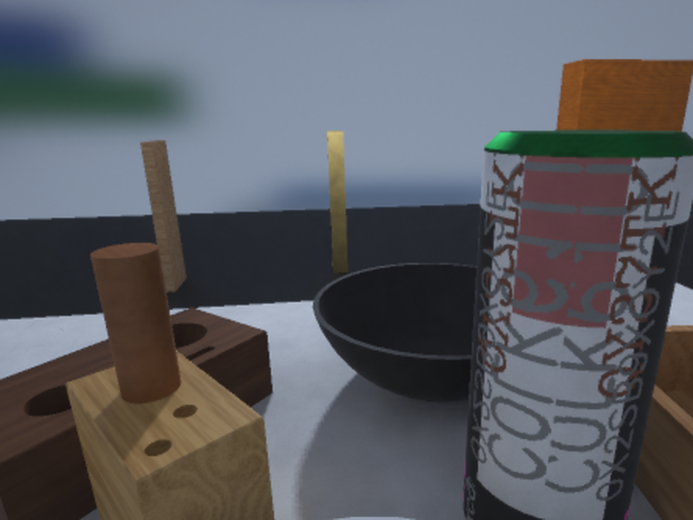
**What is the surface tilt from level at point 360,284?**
69 degrees

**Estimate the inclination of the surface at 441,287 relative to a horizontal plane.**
62 degrees

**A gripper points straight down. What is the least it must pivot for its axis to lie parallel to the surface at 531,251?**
0 degrees

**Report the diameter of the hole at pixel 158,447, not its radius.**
6 millimeters

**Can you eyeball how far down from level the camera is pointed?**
17 degrees

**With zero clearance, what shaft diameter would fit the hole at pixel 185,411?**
6 millimeters

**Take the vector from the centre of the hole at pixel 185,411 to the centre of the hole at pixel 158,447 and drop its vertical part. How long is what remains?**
15 millimeters

